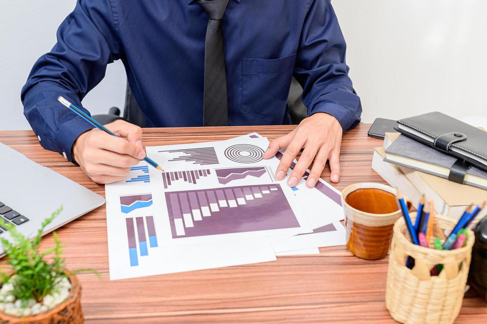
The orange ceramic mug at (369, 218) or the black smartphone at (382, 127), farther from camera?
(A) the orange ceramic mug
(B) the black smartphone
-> B
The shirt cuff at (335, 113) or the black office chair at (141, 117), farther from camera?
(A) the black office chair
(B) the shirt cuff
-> A
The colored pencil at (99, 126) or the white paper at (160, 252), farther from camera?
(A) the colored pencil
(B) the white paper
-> A
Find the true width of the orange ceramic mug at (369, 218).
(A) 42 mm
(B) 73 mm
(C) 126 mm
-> B
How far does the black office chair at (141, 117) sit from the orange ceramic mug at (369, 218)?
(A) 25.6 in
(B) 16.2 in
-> A
